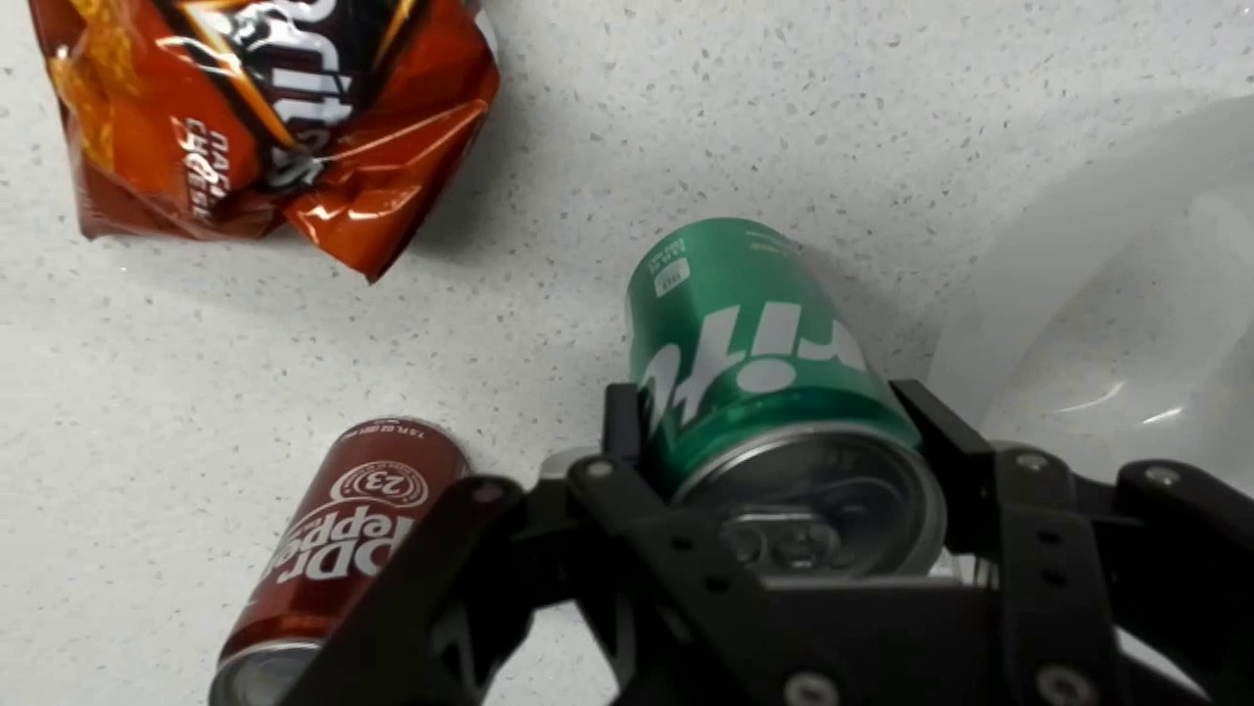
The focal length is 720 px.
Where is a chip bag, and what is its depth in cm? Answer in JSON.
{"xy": [267, 114], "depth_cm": 17.2}
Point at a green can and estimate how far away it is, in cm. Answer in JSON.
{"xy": [781, 447], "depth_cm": 12.5}
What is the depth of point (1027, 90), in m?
0.223
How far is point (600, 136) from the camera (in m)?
0.227
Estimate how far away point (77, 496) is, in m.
0.287
